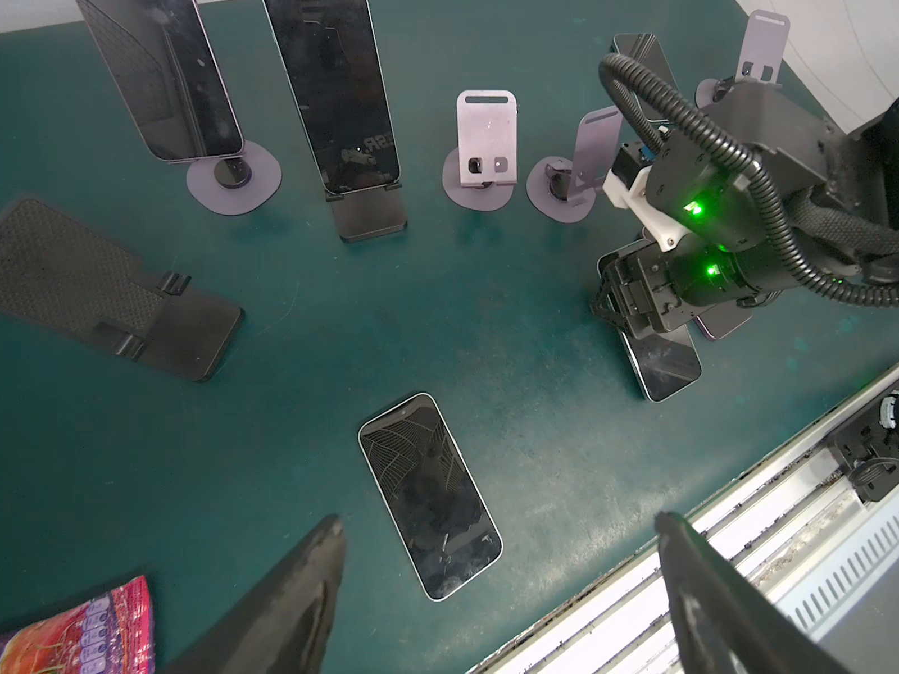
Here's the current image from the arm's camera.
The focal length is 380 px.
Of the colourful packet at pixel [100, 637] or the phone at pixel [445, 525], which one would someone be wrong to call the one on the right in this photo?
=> the colourful packet
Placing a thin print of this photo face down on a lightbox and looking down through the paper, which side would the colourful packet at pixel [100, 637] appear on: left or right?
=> right
